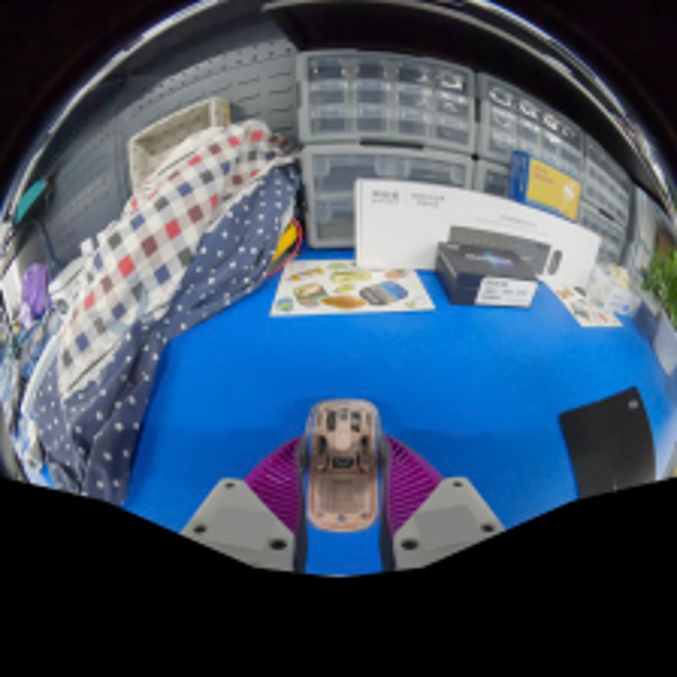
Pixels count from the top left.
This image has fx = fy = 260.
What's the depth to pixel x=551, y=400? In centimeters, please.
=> 21.1 centimeters
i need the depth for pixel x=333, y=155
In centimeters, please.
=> 34.3 centimeters
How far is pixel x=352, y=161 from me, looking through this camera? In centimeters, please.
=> 35.0 centimeters
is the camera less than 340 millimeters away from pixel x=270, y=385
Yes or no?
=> yes
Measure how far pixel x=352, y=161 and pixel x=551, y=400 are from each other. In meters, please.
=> 0.429 meters
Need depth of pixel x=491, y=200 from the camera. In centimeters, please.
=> 31.4 centimeters
